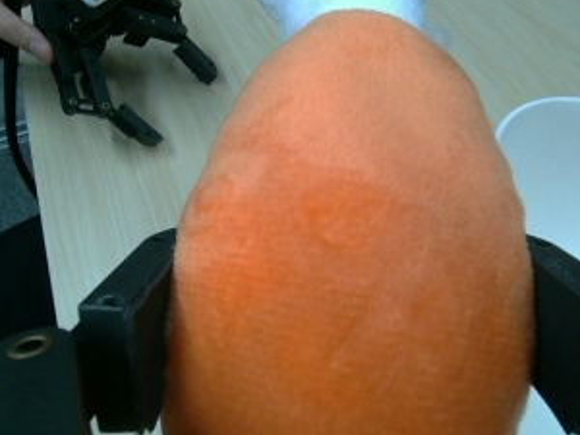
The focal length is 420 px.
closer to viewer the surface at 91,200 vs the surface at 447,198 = the surface at 447,198
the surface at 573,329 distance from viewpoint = 2.6 in
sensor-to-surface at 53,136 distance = 14.8 in
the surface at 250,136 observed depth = 2.8 in
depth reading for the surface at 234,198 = 2.6 in
